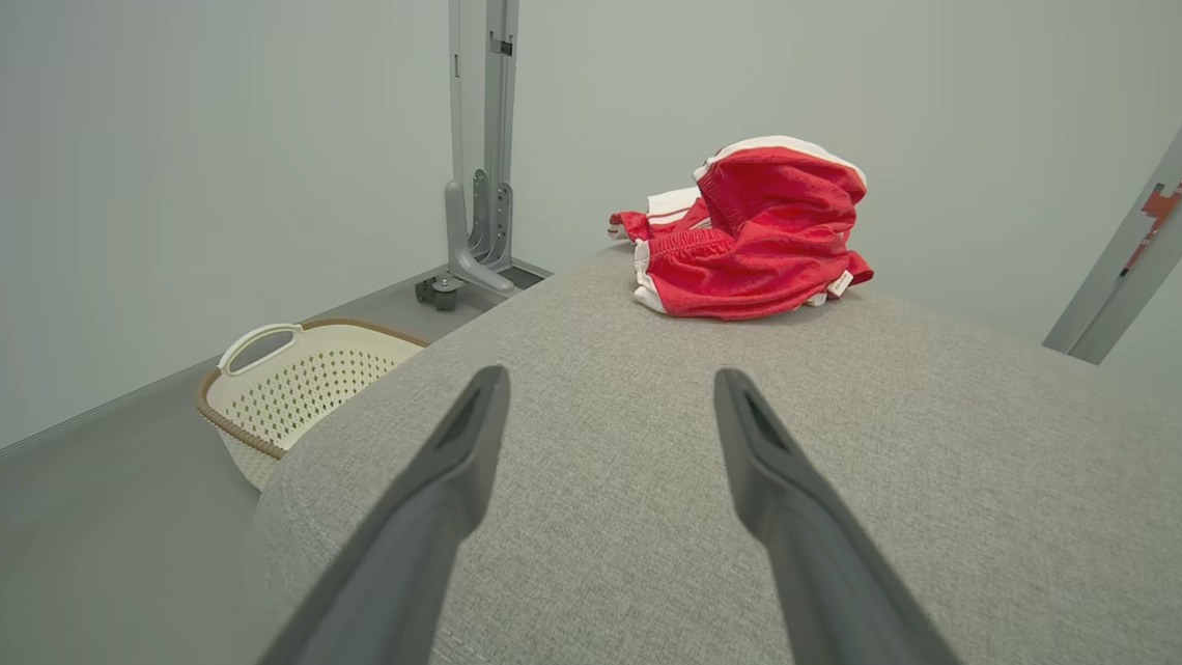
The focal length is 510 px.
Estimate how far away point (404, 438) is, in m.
0.276
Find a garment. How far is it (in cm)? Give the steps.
Location: (757, 234)
Edge pixels: (634, 254), (857, 206)
Apparent size = √((857 - 634)² + (254 - 206)²) = 228 px
Actual size ≈ 18.0 cm
Depth = focal length × actual size / apparent size = 510 × 18.0 / 228 = 40.3 cm
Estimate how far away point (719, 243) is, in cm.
39.6
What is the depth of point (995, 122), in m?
0.624
